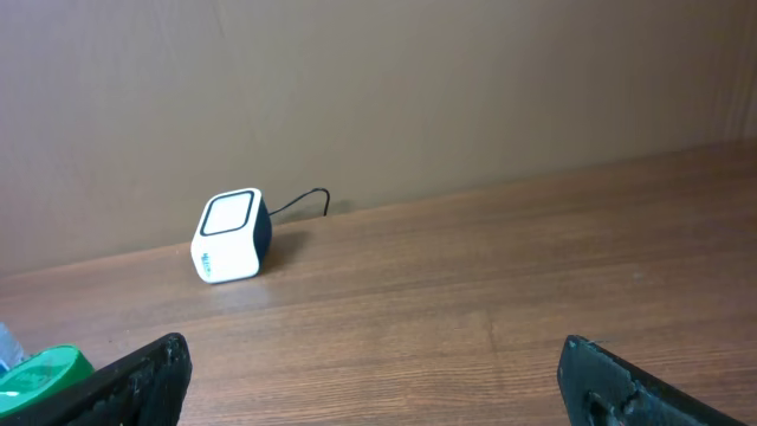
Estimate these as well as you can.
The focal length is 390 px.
Planning a pinch grasp: is the white barcode scanner narrower than the 5 centimetres finger gap?
[A] No
[B] Yes
Answer: A
Depth comparison between the white barcode scanner and the green-lidded jar: which is farther?
[A] the white barcode scanner
[B] the green-lidded jar
Answer: A
